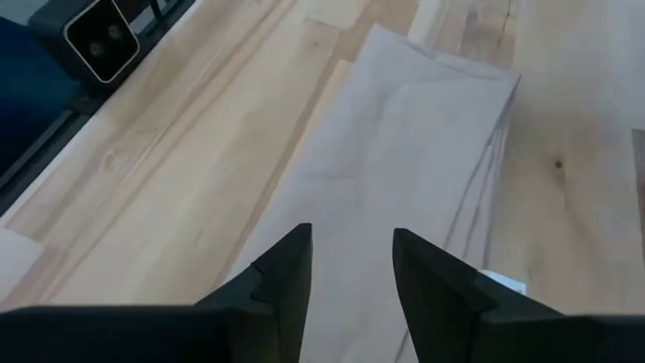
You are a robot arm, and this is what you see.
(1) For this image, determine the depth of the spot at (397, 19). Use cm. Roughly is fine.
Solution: ~28 cm.
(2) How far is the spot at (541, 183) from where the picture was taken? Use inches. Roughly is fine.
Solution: ~8 in.
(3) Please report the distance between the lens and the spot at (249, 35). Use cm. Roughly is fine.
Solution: ~26 cm.
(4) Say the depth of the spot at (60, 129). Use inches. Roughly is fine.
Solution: ~8 in.
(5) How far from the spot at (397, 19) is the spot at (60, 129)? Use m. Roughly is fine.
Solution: ~0.27 m.
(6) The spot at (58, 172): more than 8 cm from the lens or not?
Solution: Yep.
